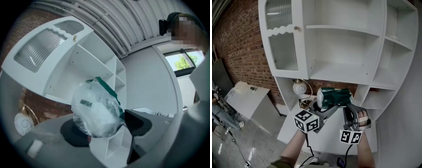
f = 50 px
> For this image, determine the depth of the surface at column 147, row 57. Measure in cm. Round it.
81 cm
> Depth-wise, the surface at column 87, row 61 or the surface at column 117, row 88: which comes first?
the surface at column 87, row 61
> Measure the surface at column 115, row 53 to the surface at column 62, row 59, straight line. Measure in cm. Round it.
130 cm
